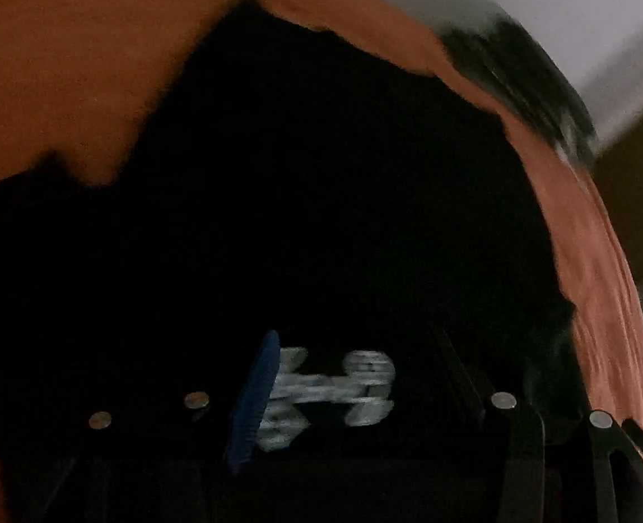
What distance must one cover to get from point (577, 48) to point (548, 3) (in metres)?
0.209

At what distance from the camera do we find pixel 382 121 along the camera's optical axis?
356 millimetres

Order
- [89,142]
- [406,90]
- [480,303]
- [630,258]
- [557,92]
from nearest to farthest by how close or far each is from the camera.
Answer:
[89,142] → [480,303] → [406,90] → [557,92] → [630,258]

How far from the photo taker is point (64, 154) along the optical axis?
0.614ft

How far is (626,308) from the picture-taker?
1.701 feet

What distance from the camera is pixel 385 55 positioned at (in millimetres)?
463

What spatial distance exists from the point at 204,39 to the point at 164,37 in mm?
44

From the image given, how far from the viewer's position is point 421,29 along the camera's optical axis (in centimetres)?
63.1

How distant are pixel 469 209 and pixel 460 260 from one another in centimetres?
8.2

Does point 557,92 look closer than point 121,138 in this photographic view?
No

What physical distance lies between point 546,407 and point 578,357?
149 millimetres

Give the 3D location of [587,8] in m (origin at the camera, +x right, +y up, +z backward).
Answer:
(0.824, 0.794, -0.617)

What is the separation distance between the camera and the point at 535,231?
0.403 m

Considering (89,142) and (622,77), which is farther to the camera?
(622,77)

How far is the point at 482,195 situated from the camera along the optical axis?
378mm

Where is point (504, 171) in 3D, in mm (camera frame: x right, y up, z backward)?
(267, 131, -445)

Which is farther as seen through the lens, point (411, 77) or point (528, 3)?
point (528, 3)

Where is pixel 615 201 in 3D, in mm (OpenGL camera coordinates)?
(1145, 219, -981)

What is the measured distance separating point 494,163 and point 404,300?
314 millimetres

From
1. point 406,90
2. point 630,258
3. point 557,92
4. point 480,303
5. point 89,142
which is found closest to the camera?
point 89,142

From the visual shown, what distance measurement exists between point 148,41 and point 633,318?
0.957m

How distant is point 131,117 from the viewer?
0.739ft

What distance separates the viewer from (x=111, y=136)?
211mm
